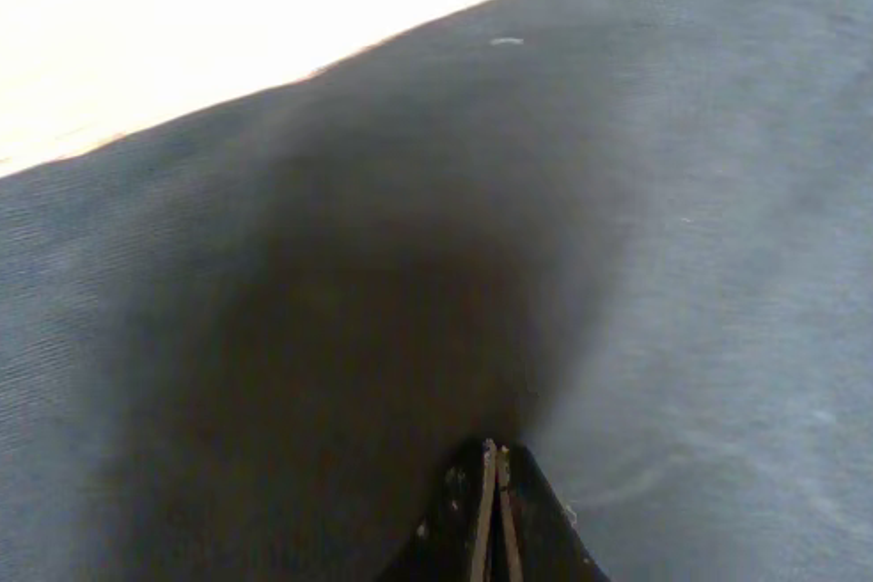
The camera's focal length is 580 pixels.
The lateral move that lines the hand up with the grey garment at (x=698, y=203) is 36 millimetres to the right.
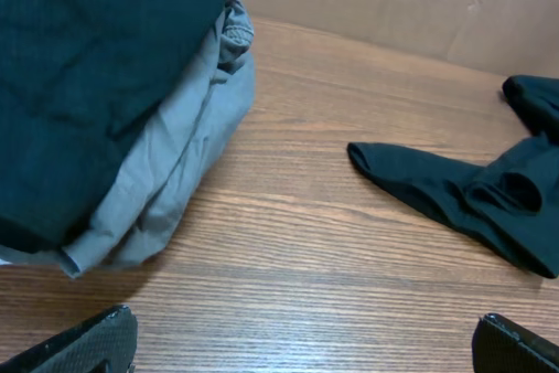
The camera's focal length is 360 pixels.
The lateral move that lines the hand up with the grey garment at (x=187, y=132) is 65 millimetres to the left.
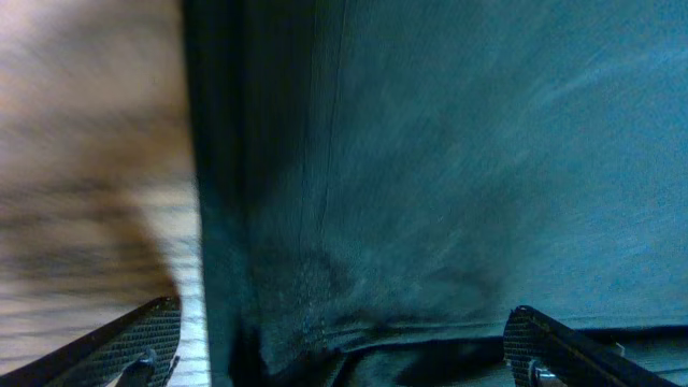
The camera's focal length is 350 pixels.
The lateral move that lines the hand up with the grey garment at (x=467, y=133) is 35 millimetres to the right.
